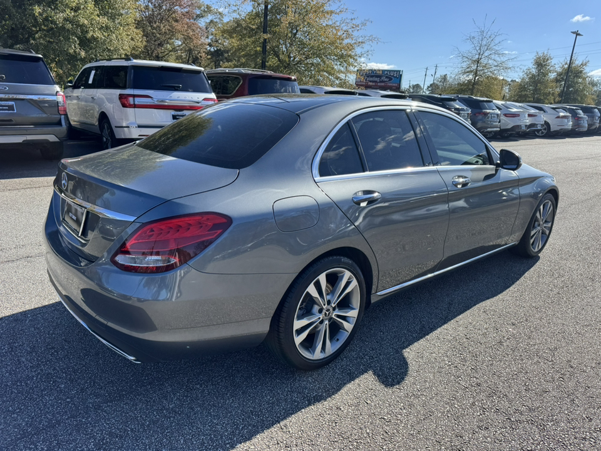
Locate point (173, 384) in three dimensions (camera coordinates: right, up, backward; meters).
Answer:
(-0.73, -0.91, -2.62)

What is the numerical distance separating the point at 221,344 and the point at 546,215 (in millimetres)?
4061

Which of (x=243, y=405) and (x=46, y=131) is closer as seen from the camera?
(x=243, y=405)

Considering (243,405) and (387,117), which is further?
(387,117)

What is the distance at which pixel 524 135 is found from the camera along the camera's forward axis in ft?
77.8

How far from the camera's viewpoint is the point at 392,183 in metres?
3.07

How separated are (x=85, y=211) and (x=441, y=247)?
2.47 m

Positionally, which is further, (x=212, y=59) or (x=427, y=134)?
(x=212, y=59)

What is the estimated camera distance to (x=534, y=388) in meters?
2.80

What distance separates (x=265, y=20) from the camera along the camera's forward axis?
60.2 feet

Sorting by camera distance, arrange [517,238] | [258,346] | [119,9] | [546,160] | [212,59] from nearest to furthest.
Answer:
[258,346]
[517,238]
[546,160]
[119,9]
[212,59]

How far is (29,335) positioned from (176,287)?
4.99ft

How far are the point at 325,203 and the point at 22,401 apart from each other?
1.93 m

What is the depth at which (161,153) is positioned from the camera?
2918mm

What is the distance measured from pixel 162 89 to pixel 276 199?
261 inches

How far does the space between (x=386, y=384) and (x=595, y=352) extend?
1.66 meters

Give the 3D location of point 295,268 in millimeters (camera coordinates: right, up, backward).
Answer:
(-25, -231, -2463)

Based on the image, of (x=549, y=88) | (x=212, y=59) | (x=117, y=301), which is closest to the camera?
(x=117, y=301)

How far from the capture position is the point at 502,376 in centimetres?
290

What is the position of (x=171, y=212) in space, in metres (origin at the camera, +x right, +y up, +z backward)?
(-0.60, 0.06, -2.15)

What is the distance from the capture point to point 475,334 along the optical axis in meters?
3.39

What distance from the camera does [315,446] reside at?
2.24 metres

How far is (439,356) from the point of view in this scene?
10.1 ft
